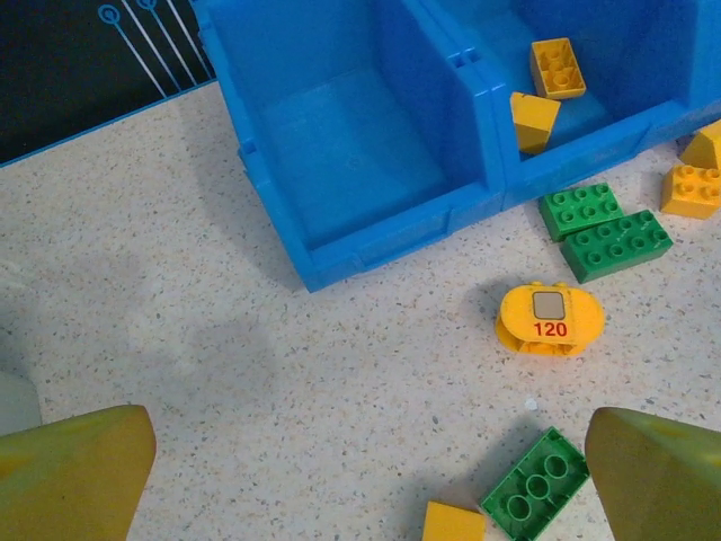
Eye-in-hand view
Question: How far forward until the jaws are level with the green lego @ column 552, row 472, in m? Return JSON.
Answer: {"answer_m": 0.107}

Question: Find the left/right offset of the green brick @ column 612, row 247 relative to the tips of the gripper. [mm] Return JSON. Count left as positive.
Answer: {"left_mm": -170}

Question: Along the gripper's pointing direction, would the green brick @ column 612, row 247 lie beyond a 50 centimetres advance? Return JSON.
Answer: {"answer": false}

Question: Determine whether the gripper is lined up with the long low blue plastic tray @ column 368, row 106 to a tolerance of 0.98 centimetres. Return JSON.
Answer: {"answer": false}

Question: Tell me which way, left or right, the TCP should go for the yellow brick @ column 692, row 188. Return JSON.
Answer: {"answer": "right"}

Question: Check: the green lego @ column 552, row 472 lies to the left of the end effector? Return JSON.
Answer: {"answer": false}

